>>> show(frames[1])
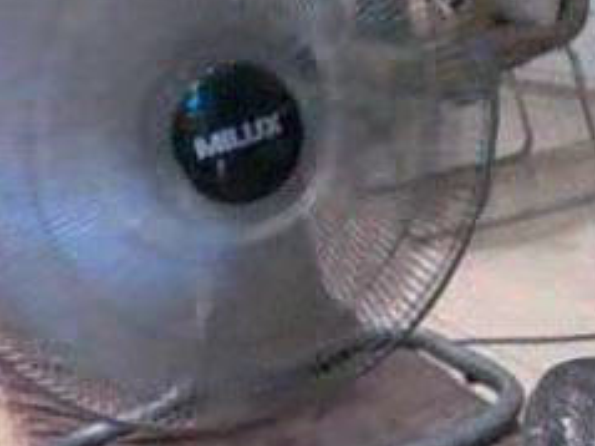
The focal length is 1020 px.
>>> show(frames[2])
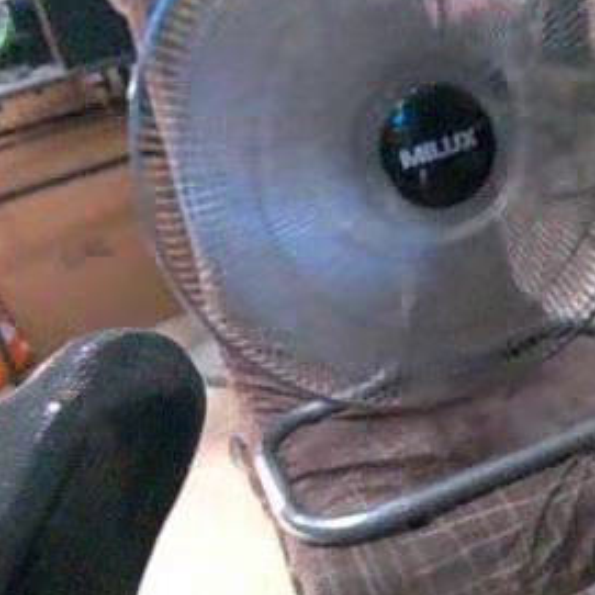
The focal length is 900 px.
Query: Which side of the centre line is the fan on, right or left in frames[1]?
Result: Left
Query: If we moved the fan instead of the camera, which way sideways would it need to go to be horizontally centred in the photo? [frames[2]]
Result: Left
